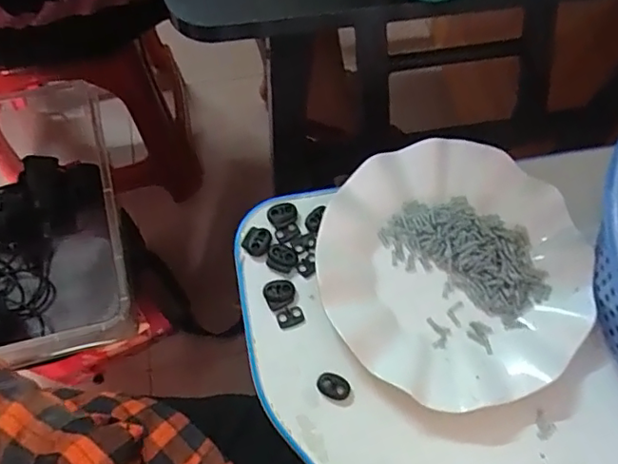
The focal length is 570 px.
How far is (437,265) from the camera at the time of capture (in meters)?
0.402

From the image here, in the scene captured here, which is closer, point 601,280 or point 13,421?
point 13,421

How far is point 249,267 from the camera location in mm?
399

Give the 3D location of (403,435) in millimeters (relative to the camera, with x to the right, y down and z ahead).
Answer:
(60, 129, 360)

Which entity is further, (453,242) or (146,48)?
(146,48)

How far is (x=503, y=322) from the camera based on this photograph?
1.265 feet

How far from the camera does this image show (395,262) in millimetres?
403

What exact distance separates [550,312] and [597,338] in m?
0.043

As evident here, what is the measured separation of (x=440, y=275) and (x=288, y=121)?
0.833 feet

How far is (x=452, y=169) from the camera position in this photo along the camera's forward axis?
0.425 m

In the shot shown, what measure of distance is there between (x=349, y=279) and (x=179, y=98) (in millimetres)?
1056

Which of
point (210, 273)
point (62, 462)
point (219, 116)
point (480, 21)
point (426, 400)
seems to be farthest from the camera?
point (219, 116)

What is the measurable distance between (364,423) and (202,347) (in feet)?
2.354

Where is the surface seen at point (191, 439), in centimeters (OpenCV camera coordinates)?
(-9.5, 16.9, 46.2)

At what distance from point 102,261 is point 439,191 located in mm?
479

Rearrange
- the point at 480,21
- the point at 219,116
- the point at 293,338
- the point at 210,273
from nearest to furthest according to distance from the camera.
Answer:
the point at 293,338
the point at 480,21
the point at 210,273
the point at 219,116

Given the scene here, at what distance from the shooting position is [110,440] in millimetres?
322

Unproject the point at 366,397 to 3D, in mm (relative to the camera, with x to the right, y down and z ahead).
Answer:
(37, 107, 367)

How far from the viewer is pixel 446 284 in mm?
397

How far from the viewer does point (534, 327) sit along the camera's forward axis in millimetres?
379

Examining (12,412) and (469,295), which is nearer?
(12,412)

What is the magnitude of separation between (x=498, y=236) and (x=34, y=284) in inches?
22.56

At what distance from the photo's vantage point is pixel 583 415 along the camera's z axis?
0.371 meters
